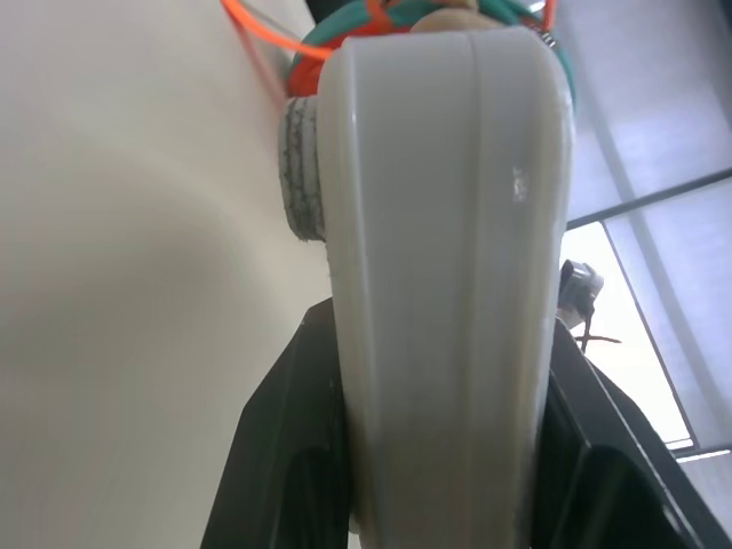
Question: Work out how far the point seen at x=445, y=286 is from the camera's viewpoint. Tell me briefly.
Answer: Around 58 mm.

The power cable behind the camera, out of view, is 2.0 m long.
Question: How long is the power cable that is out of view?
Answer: The power cable is 2.0 m long.

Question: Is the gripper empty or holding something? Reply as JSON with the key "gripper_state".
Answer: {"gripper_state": "holding something"}

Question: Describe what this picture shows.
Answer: A close-up view shows black gripper fingers around a pale object with a grey ridged round part on its side, with teal and orange items behind it and a bright opening in the background.

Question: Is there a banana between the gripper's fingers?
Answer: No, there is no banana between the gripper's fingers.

Question: what depth is the point at x=404, y=470 at
Answer in a sentence.
Answer: I'd estimate 62 mm.

